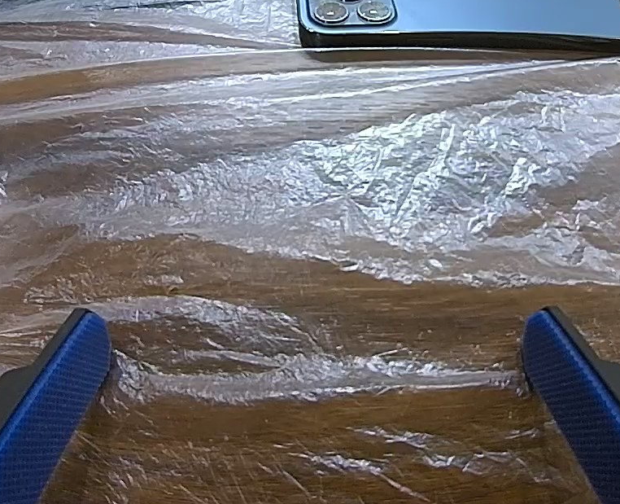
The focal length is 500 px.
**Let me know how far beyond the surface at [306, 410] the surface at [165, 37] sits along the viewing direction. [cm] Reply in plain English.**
Along the optical axis, the surface at [165, 37] is offset behind the surface at [306, 410] by 5.6 centimeters.

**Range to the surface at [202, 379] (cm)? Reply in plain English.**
The estimated depth of the surface at [202, 379] from the camera is 10.6 centimeters.

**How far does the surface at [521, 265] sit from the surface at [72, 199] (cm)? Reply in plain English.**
Measured in 3D, the distance from the surface at [72, 199] to the surface at [521, 265] is 11.9 centimeters.

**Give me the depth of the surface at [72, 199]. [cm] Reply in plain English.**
As far as I can tell, the surface at [72, 199] is 12.7 centimeters from the camera.

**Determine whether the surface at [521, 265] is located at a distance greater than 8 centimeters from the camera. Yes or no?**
yes

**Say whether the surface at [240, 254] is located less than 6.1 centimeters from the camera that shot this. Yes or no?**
no

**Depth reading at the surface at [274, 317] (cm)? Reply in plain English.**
The z-distance from the camera to the surface at [274, 317] is 11.1 centimeters.

